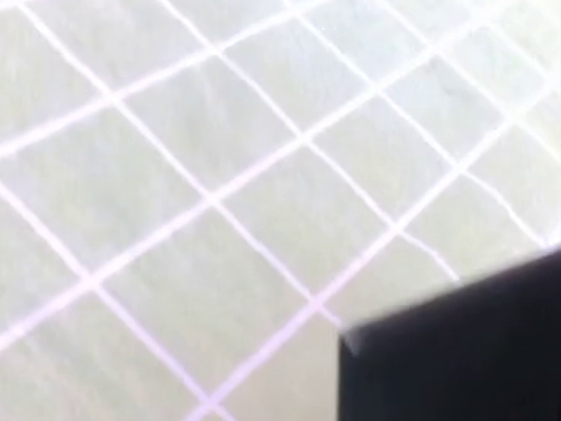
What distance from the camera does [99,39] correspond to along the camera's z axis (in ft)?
0.885

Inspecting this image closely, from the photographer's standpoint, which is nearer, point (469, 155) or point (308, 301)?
point (308, 301)

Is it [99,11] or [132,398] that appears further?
[99,11]

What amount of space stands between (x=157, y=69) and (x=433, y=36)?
0.129 meters

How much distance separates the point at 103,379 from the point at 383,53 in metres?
0.178

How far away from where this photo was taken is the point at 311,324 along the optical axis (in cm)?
24.0

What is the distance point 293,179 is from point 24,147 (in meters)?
0.078

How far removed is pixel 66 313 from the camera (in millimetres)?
208

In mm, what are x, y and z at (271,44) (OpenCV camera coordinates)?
(-3, -54, 307)

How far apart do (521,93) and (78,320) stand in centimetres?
21.7

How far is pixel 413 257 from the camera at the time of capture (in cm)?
27.4

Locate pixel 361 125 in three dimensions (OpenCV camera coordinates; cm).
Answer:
(2.6, -2.7, 30.3)

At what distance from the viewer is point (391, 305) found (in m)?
0.258

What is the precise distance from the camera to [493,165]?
0.324 m

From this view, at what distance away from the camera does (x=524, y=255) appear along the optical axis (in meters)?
0.300

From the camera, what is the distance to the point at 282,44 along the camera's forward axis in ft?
1.016

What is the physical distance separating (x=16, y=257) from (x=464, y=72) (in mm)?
200

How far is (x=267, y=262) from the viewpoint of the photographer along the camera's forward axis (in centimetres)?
24.6

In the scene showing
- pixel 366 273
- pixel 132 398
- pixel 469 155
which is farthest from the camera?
pixel 469 155

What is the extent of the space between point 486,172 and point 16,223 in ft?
0.544

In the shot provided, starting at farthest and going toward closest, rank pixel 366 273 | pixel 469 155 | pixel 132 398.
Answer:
pixel 469 155 → pixel 366 273 → pixel 132 398

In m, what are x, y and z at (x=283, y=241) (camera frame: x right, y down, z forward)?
(0.001, 0.008, 0.254)
